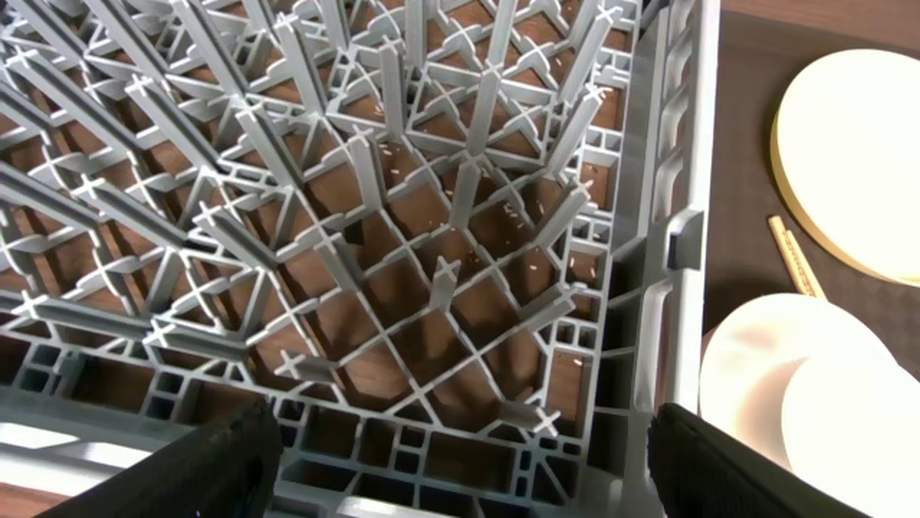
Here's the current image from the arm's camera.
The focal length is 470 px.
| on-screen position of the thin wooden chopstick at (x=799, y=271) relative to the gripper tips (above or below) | above |
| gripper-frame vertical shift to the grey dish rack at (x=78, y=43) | 6.6 cm up |
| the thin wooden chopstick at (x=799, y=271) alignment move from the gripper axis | 22.5 cm to the right, 7.1 cm down |
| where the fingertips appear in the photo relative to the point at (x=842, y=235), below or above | below |
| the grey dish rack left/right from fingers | 25.3 cm to the left |
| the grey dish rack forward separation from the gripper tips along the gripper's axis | 26.3 cm |
